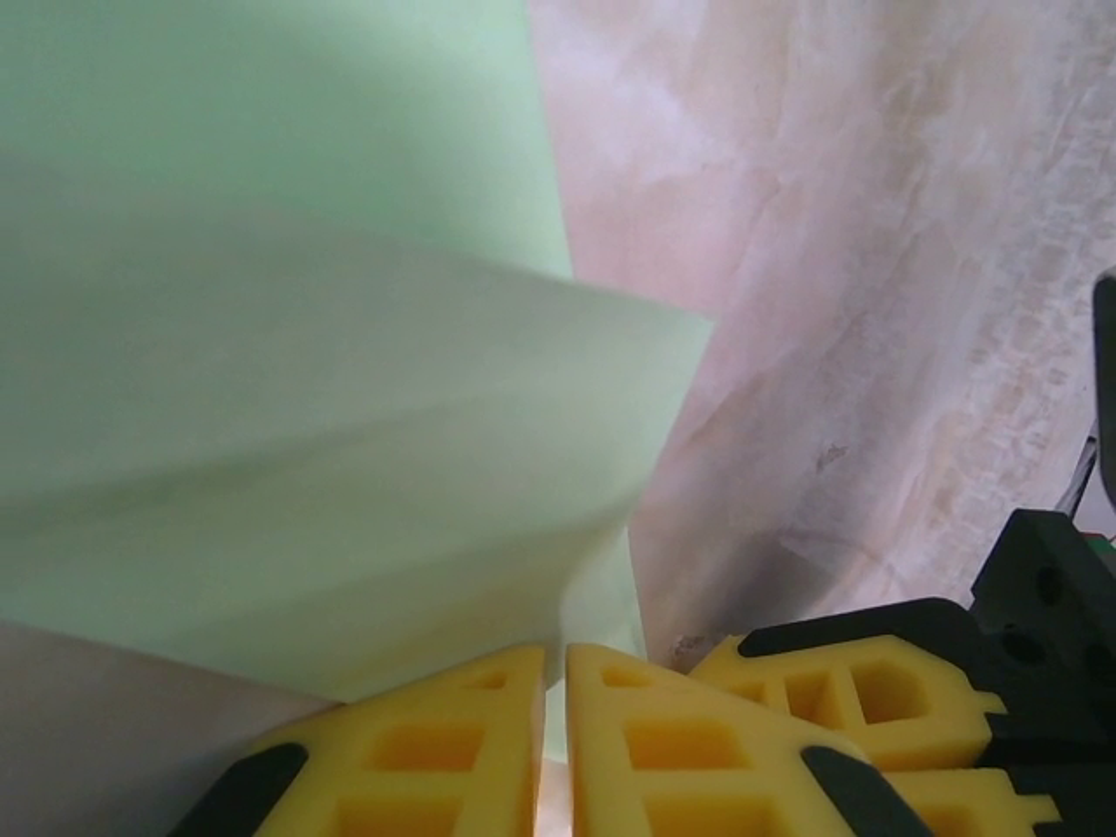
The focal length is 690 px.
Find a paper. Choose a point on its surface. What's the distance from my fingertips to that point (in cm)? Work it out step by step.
Where the fingertips would meet: pixel (552, 674), depth ≈ 9.4 cm
Paper: pixel (319, 461), depth ≈ 6.0 cm
Ahead = object depth - fingertip depth = 6.0 - 9.4 = -3.4 cm
Right of the fingertips ≈ -2.1 cm
Down from the fingertips ≈ -3.1 cm
Distance = √(ahead² + right² + down²) = √((-3.4)² + (-2.1)² + (-3.1)²) = 5.1 cm
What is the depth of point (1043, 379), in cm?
29.5
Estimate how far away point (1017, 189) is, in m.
0.180
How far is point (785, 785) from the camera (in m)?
0.058
